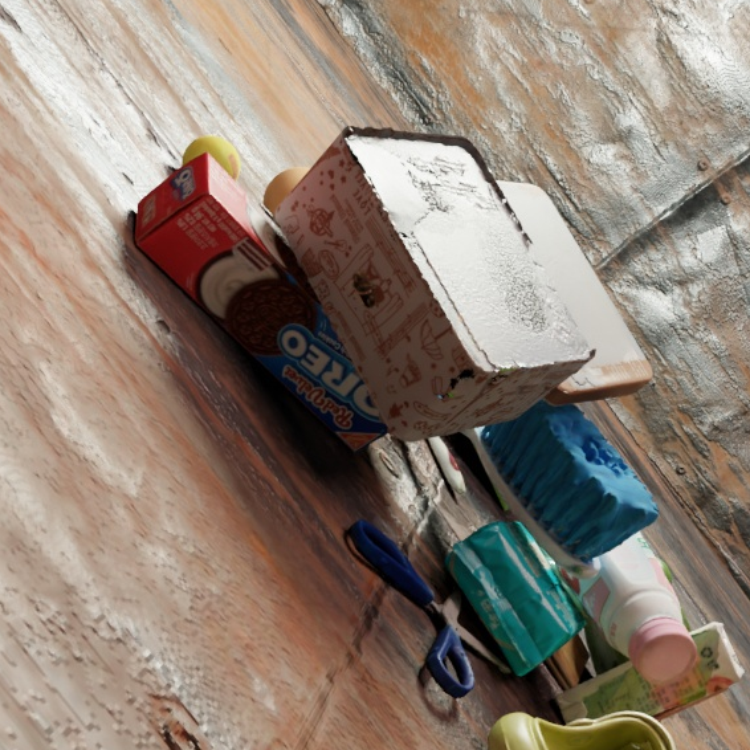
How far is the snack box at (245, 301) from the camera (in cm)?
75.2
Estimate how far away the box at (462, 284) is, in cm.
79.2
